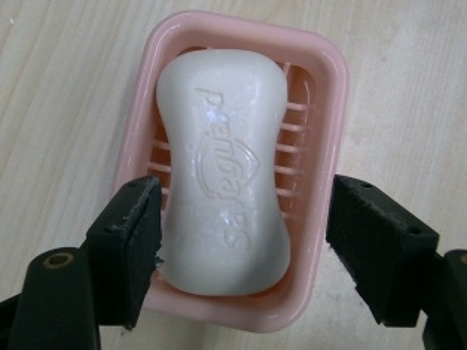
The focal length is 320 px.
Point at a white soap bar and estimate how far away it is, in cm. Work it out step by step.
Pixel: (223, 170)
Edges: (220, 49), (225, 295)
Size in pixels = √((225 − 220)² + (295 − 49)²) = 246 px
Actual size ≈ 9.0 cm
Distance from the camera = focal length × actual size / size in pixels = 320 × 9.0 / 246 = 11.7 cm
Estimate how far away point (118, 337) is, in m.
0.154
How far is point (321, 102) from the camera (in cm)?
13.2
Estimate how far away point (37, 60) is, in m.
0.162
